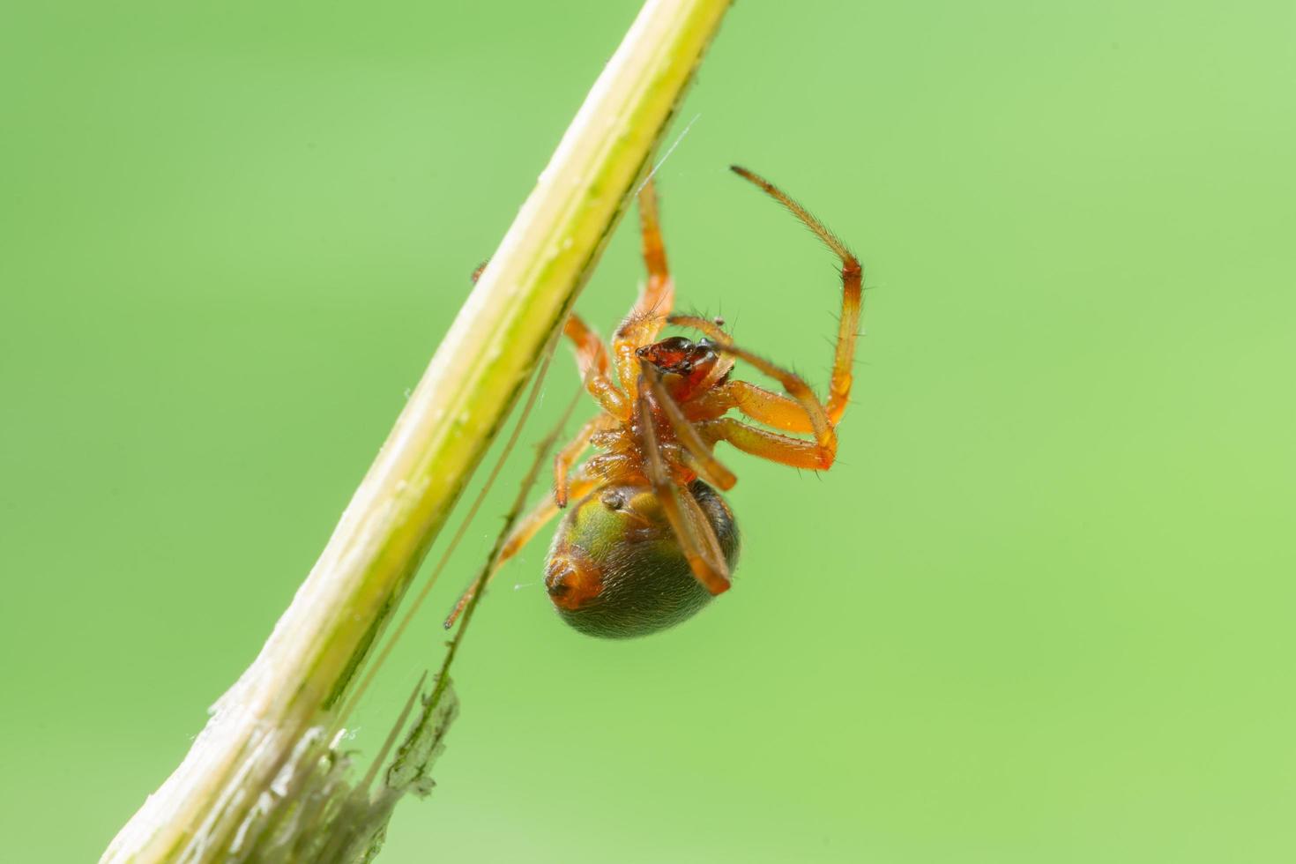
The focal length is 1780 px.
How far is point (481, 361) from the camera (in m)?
0.027
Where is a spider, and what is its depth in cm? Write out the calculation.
Location: (667, 450)
Endpoints: (578, 629), (804, 209)
Apparent size = √((804 - 578)² + (629 - 209)²) = 477 px
True size ≈ 1.1 cm
Distance from the camera = focal length × true size / apparent size = 1780 × 1.1 / 477 = 4.1 cm
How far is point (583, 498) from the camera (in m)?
0.041
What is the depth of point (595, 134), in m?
0.027
